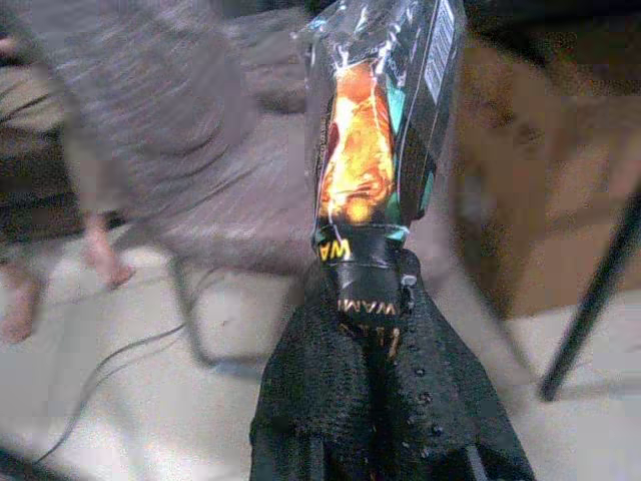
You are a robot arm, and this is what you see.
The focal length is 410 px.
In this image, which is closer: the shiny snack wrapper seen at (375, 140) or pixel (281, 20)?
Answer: The shiny snack wrapper seen at (375, 140) is in front.
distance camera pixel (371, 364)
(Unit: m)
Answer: I'd say 0.066 metres.
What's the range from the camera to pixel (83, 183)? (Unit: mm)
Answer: Around 927 millimetres.
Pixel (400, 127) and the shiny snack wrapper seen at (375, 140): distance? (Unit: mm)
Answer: approx 8 millimetres
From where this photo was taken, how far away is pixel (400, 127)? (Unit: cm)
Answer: Estimated at 8.4 centimetres.
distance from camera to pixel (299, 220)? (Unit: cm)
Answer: It's roughly 50.6 centimetres from the lens.
